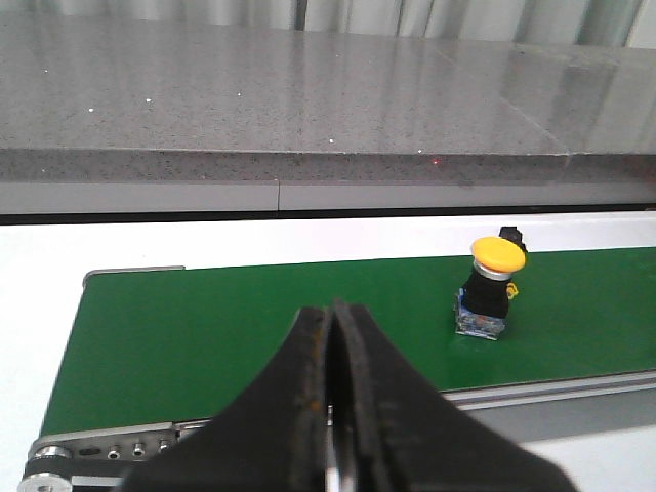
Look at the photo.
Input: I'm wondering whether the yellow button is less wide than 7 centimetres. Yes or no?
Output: yes
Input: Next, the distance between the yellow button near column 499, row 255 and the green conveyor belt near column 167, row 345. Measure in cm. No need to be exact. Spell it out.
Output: twenty-five centimetres
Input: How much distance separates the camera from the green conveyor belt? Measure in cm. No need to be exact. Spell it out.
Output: thirty-six centimetres
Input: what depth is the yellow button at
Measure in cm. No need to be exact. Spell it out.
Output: thirty-seven centimetres
